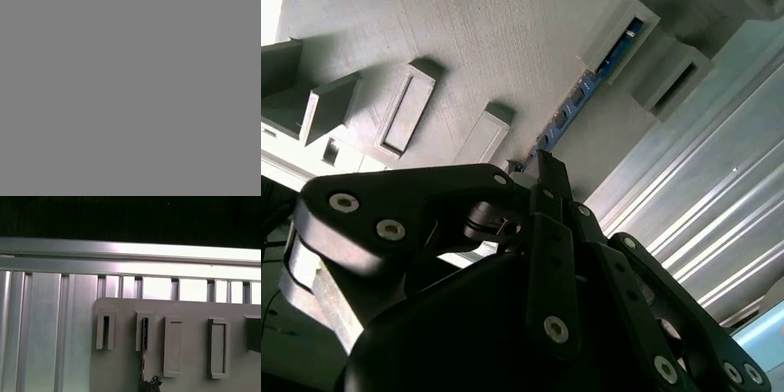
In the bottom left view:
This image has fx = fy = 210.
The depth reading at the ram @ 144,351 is 20.2 cm.
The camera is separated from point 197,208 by 106.0 cm.
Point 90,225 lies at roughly 104.1 cm from the camera.
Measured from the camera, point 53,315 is 21.7 cm away.
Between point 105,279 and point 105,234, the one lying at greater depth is point 105,234.
